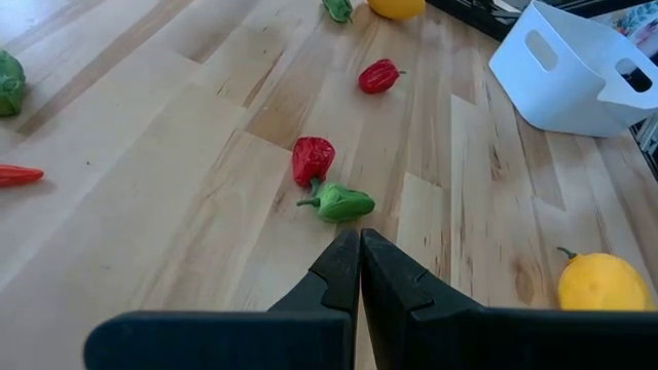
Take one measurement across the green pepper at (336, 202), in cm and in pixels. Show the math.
Actual size ≈ 2.2 cm
Endpoints: (330, 221), (342, 187)
Size in the image = √((342 − 330)² + (221 − 187)²) = 36 px
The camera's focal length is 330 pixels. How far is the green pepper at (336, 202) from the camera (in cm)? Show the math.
Depth = focal length × actual size / size in the image = 330 × 2.2 / 36 = 20.2 cm
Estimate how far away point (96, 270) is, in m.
0.156
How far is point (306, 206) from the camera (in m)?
0.218
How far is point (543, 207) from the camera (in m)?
0.313
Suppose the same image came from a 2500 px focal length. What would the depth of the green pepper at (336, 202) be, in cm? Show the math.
Depth = focal length × actual size / size in the image = 2500 × 2.2 / 36 = 152.8 cm
